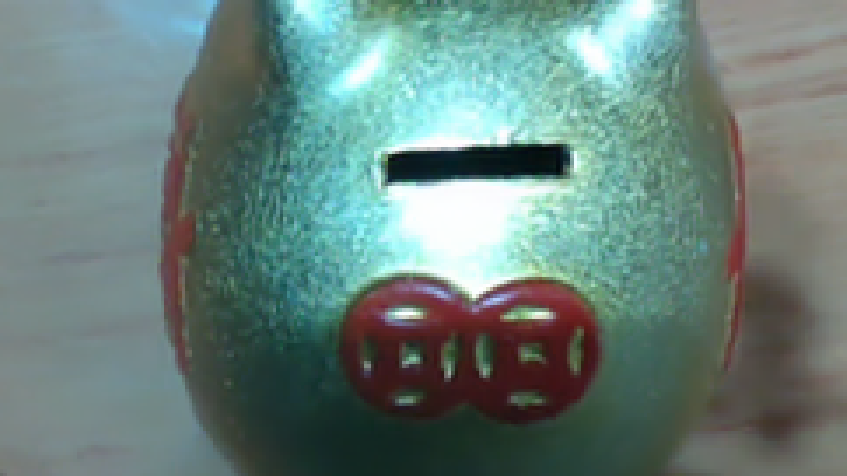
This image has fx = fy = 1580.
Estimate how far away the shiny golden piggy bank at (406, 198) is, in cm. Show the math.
True size ≈ 12.2 cm
Edges: (165, 188), (742, 212)
Apparent size = sqrt((742 - 165)^2 + (212 - 188)^2) = 577 px
Distance from the camera = focal length * true size / apparent size = 1580 * 12.2 / 577 = 33.4 cm
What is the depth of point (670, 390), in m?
0.32
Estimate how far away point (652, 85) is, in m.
0.32
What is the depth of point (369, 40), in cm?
30.9
